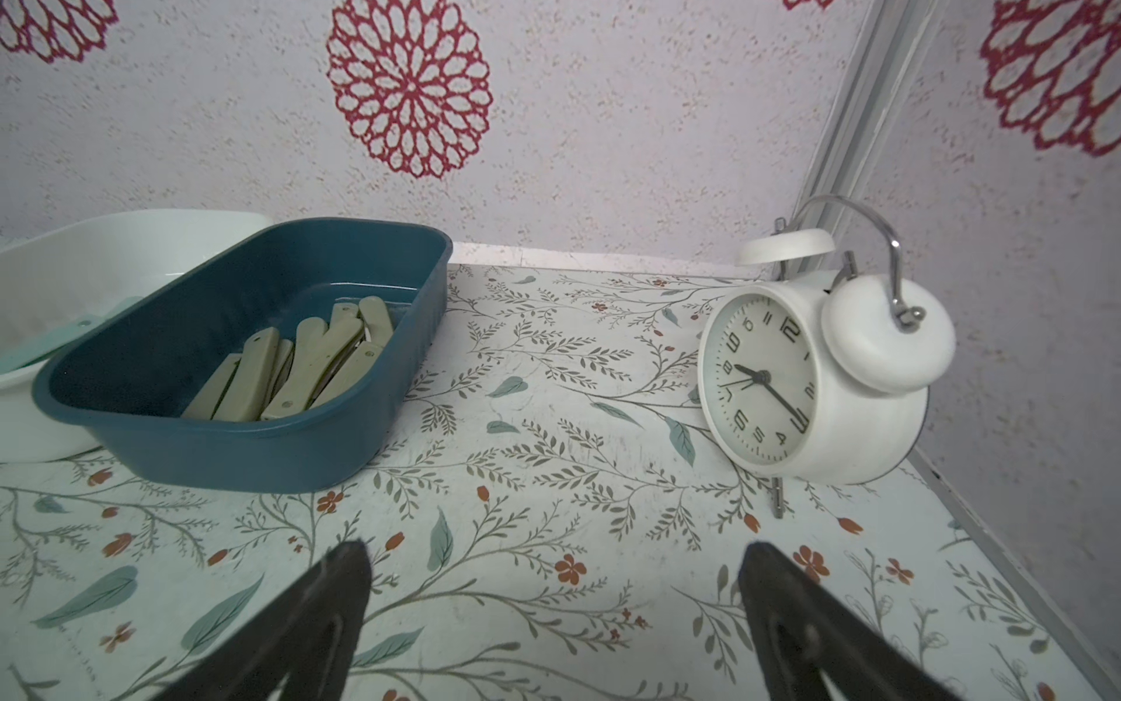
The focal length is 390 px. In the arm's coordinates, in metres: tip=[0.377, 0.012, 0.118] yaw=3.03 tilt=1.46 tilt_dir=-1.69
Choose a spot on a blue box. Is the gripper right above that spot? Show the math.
Blue box: pixel (118, 385)
Going straight down, the gripper lands: below the image
Offset right in the image ≈ -0.249 m
Offset up in the image ≈ 0.120 m
Image right, in the arm's axes = (cos(yaw), sin(yaw)) = (cos(3.03), sin(3.03)) = (-0.994, 0.111)
Image up, in the arm's axes = (-sin(yaw), cos(yaw)) = (-0.111, -0.994)
Move = offset right × image right + offset up × image up = -0.249 × (-0.994, 0.111) + 0.120 × (-0.111, -0.994) = (0.234, -0.147) m
Target = tip + move = (0.377, 0.012) + (0.234, -0.147) = (0.611, -0.135) m
Length of the move = √(0.234² + (-0.147)²) = 0.276 m
Lined up (within 0.02 m)? 0.276 ≥ 0.02, so no
